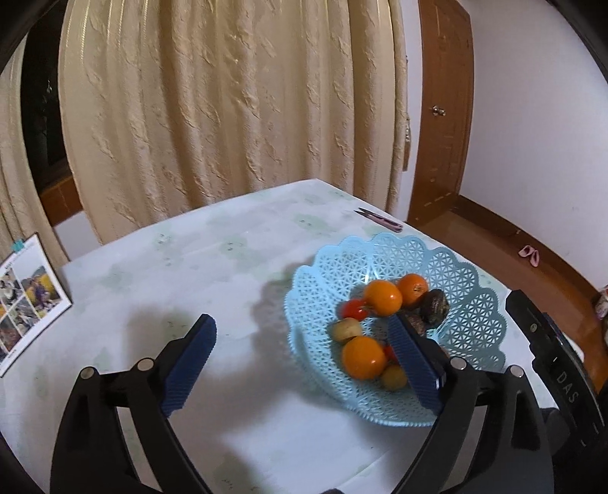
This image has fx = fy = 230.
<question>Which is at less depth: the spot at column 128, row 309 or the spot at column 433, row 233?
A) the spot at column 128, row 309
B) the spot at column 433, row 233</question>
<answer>A) the spot at column 128, row 309</answer>
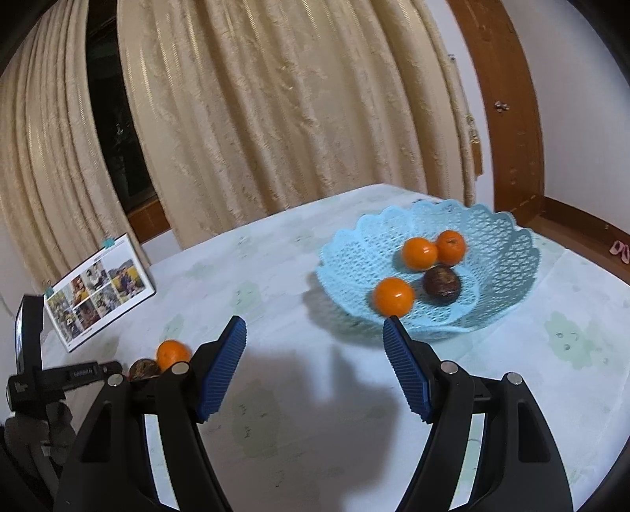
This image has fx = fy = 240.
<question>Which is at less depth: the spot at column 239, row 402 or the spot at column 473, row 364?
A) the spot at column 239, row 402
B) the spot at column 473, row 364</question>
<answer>B) the spot at column 473, row 364</answer>
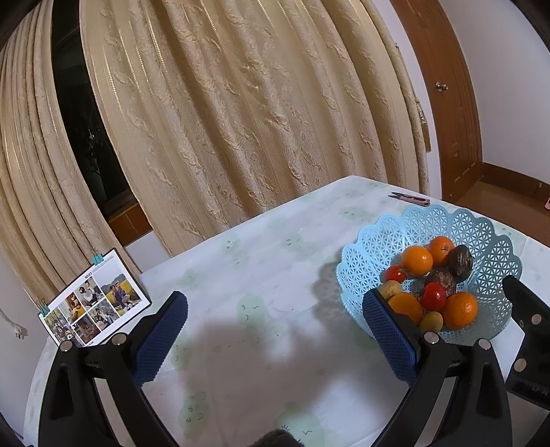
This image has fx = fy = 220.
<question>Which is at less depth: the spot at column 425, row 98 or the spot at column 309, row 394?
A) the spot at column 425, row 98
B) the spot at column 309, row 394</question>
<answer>B) the spot at column 309, row 394</answer>
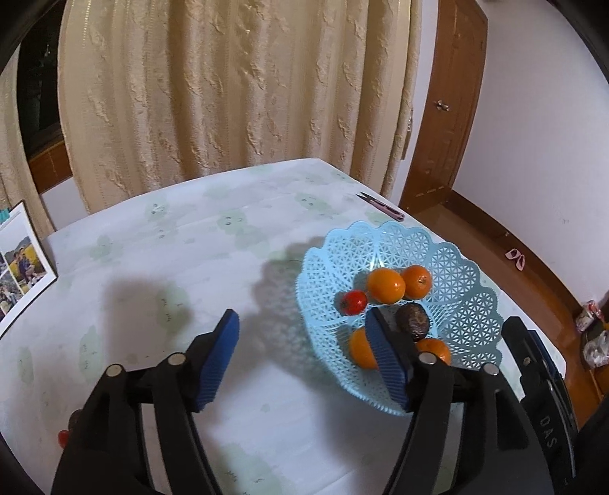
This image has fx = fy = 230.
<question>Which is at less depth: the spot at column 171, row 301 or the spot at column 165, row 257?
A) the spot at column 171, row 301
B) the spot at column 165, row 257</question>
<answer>A) the spot at column 171, row 301</answer>
